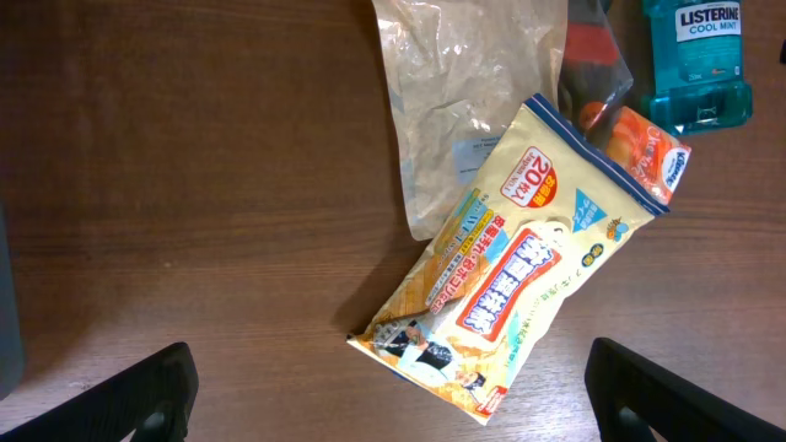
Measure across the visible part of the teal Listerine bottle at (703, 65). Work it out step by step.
Real size ≈ 6.6 cm
Endpoints: (655, 67), (742, 64)
Size in the image = sqrt((742 - 655)^2 + (67 - 64)^2) = 87 px
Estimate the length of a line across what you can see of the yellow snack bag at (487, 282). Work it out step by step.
Real size ≈ 21.3 cm
Endpoints: (406, 378), (599, 152)
Size in the image = sqrt((599 - 406)^2 + (378 - 152)^2) = 297 px
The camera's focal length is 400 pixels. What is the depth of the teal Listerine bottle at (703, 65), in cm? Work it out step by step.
Depth = focal length * real size / size in the image = 400 * 6.6 / 87 = 30.3 cm
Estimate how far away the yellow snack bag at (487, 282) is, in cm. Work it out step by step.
Depth = focal length * real size / size in the image = 400 * 21.3 / 297 = 28.7 cm
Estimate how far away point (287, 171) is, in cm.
29.6
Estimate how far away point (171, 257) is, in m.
0.286
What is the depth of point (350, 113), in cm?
30.0
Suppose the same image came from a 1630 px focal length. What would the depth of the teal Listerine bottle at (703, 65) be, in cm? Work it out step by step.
Depth = focal length * real size / size in the image = 1630 * 6.6 / 87 = 123.7 cm
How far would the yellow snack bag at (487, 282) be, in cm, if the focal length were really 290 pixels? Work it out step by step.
Depth = focal length * real size / size in the image = 290 * 21.3 / 297 = 20.8 cm
